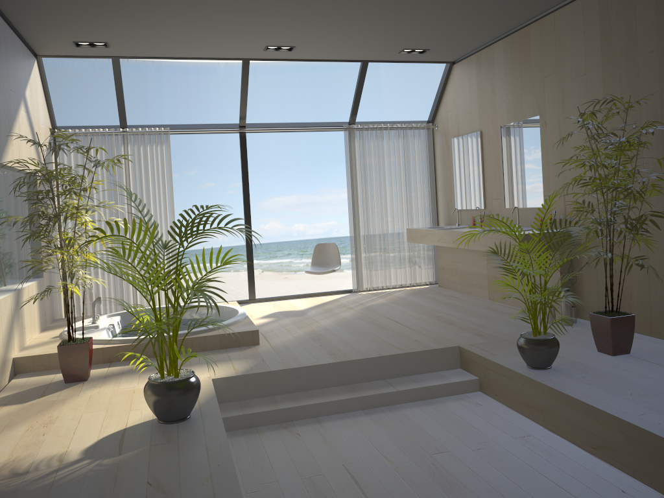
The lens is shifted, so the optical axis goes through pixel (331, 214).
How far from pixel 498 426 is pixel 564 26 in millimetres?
3452

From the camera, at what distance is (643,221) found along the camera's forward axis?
11.7ft

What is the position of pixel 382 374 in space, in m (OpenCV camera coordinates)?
(0.37, 1.16, 4.15)

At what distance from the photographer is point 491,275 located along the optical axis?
6.11 metres

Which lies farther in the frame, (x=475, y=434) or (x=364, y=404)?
(x=364, y=404)

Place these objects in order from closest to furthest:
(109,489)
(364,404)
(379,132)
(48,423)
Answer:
(109,489) < (48,423) < (364,404) < (379,132)

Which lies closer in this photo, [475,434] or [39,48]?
[475,434]

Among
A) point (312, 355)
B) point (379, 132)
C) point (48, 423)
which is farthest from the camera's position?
point (379, 132)

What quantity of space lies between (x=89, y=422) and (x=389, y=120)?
49.7 ft

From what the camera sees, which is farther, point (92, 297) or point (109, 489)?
point (92, 297)

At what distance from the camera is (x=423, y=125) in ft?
24.3

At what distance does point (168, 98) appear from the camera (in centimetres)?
1648

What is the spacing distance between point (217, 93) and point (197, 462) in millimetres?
15351

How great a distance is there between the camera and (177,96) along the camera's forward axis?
652 inches

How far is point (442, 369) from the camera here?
4.28 metres

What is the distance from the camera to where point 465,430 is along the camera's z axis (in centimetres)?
339

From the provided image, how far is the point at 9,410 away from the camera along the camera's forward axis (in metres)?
3.41

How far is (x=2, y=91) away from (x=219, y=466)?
343 centimetres

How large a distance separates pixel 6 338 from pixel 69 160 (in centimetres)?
265

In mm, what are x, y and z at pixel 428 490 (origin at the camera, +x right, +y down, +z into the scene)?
(458, 1305, 2715)

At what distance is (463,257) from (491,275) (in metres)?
0.60

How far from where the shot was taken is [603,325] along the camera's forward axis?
3.85m

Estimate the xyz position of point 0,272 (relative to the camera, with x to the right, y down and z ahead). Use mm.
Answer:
(-2436, 423, 4225)
